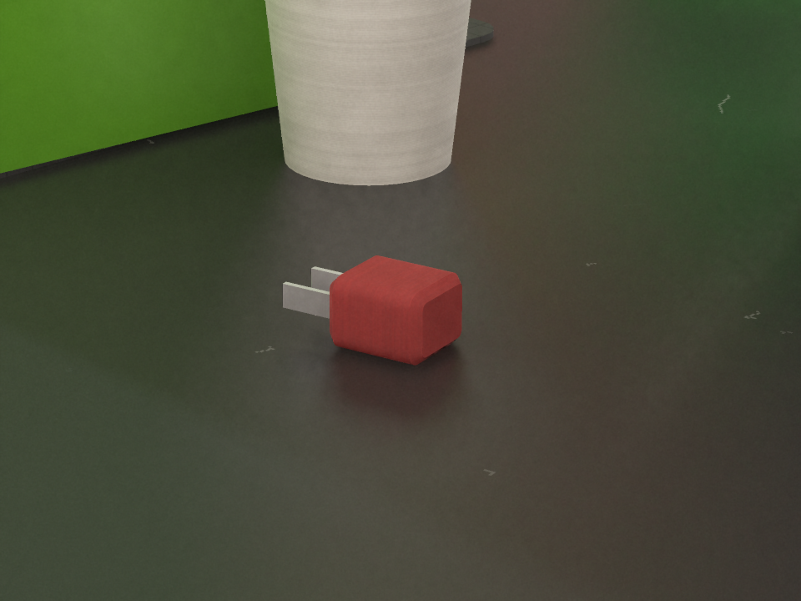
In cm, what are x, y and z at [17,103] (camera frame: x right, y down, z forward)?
(-10.8, -5.5, 83.1)

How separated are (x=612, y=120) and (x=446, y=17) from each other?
9.0 cm

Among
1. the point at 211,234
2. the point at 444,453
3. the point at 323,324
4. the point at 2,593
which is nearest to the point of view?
the point at 2,593

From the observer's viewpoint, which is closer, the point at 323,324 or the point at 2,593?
the point at 2,593

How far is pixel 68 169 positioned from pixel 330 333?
155 millimetres

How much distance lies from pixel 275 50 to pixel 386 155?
4.3cm

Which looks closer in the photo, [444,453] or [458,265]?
[444,453]

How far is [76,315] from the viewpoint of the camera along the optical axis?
739mm

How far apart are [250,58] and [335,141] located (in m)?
0.066

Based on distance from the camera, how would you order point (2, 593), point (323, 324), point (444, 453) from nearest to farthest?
point (2, 593) → point (444, 453) → point (323, 324)

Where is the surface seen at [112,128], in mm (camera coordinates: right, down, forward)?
(-84, -50, 855)

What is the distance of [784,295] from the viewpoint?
0.754 m

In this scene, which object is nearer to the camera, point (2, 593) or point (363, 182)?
point (2, 593)

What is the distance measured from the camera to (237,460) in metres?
0.658

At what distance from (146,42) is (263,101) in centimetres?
5.0

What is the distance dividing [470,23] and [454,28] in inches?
6.12

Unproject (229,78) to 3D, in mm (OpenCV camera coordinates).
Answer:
(-51, -66, 879)

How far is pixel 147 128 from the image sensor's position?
86.4 centimetres

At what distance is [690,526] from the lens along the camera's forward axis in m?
0.627

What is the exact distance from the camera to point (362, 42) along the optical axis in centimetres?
81.2

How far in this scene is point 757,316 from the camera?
74.0cm

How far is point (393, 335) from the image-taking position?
70.6 cm

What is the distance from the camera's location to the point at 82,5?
0.836m
